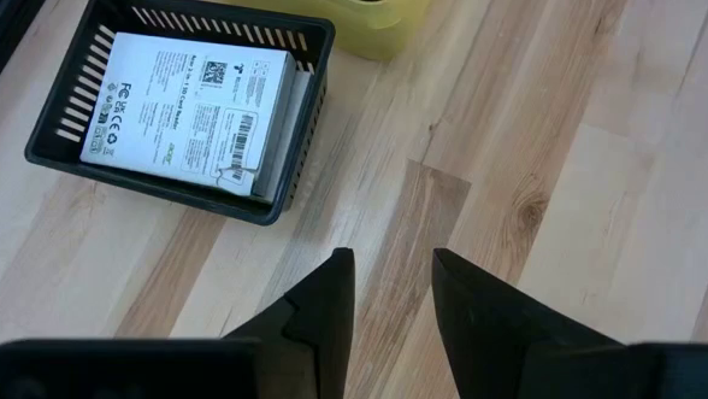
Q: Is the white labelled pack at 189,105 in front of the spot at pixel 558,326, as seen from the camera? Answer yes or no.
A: no
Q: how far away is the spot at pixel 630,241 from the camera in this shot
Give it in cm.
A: It's 21.1 cm away.
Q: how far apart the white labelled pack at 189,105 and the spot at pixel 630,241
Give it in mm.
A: Close to 260 mm.
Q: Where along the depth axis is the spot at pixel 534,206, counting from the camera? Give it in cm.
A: Approximately 22.2 cm.
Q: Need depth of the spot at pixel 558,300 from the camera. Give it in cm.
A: 21.0 cm, roughly.
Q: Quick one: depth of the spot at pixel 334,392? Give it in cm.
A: Close to 7.6 cm.
